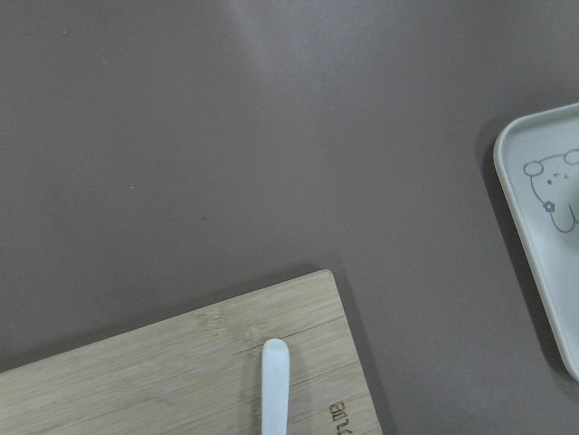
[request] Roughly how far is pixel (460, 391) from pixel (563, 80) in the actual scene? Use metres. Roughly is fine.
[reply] Around 0.27 metres, point to point.
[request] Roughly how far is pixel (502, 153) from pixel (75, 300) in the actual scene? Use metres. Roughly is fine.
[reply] Around 0.33 metres, point to point.
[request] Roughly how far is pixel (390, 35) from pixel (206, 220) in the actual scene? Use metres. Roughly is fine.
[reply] Around 0.21 metres, point to point.
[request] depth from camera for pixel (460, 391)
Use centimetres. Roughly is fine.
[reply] Maybe 30 centimetres.
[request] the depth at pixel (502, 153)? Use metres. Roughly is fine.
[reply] Close to 0.33 metres.
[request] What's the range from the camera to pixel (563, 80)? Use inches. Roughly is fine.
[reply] It's 14 inches away.
